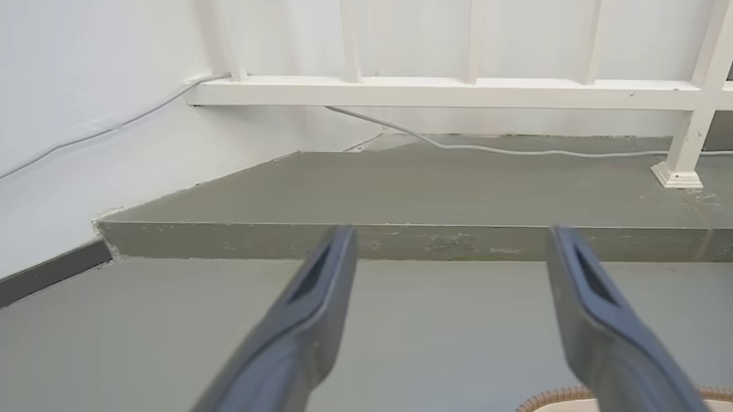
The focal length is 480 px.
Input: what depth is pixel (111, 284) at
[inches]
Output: approx. 32.5 inches
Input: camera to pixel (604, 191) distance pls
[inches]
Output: approx. 31.7 inches
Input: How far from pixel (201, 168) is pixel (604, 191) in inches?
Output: approx. 28.8 inches
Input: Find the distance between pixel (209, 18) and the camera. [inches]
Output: approx. 30.4 inches
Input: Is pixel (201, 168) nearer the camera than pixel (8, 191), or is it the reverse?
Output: pixel (8, 191)
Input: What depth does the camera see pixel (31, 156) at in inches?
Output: approx. 29.1 inches
